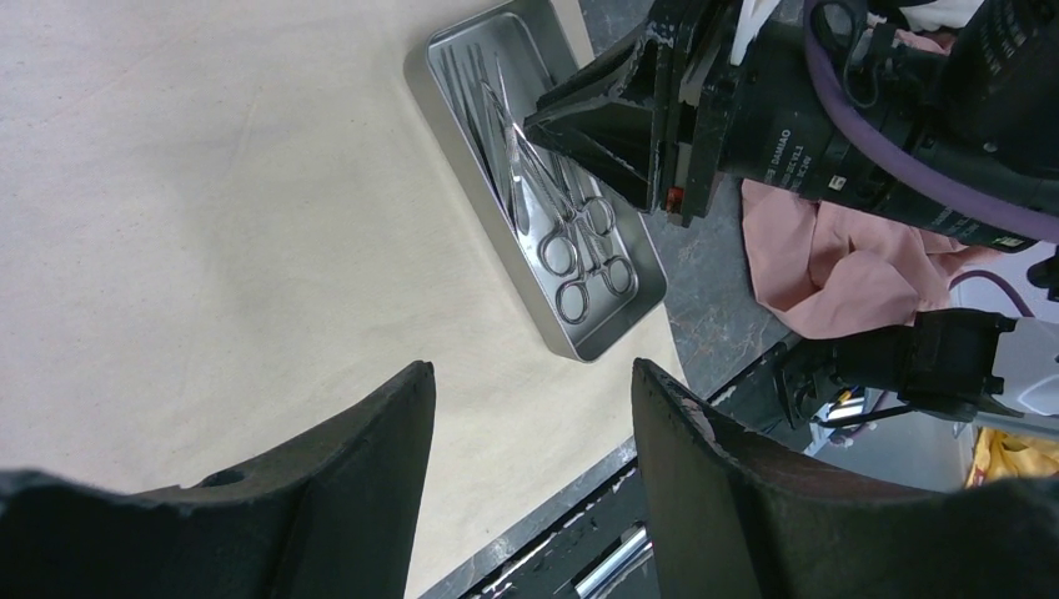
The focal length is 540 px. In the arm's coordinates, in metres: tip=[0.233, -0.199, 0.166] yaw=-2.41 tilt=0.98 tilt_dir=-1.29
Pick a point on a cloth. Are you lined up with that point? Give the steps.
Cloth: pixel (247, 256)
Spot straight below the gripper: (371, 327)
Gap right in the image ≈ -0.056 m
Gap up in the image ≈ 0.036 m
Image right, in the arm's axes = (cos(yaw), sin(yaw)) = (cos(-2.41), sin(-2.41)) = (-0.744, -0.668)
Image up, in the arm's axes = (-sin(yaw), cos(yaw)) = (0.668, -0.744)
Move = gap right × image right + gap up × image up = -0.056 × (-0.744, -0.668) + 0.036 × (0.668, -0.744) = (0.066, 0.011) m
Goal = tip + move = (0.233, -0.199) + (0.066, 0.011) = (0.299, -0.188) m
Length of the move = √(0.066² + 0.011²) = 0.067 m
Lined up (within 0.02 m)? 0.067 ≥ 0.02, so no
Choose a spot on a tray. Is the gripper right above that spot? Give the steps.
Tray: pixel (516, 36)
Spot straight below the gripper: (371, 327)
Gap right in the image ≈ 0.085 m
Gap up in the image ≈ 0.167 m
Image right, in the arm's axes = (cos(yaw), sin(yaw)) = (cos(-2.41), sin(-2.41)) = (-0.744, -0.668)
Image up, in the arm's axes = (-sin(yaw), cos(yaw)) = (0.668, -0.744)
Move = gap right × image right + gap up × image up = 0.085 × (-0.744, -0.668) + 0.167 × (0.668, -0.744) = (0.048, -0.181) m
Goal = tip + move = (0.233, -0.199) + (0.048, -0.181) = (0.281, -0.380) m
Length of the move = √(0.048² + (-0.181)²) = 0.187 m
Lined up (within 0.02 m)? 0.187 ≥ 0.02, so no
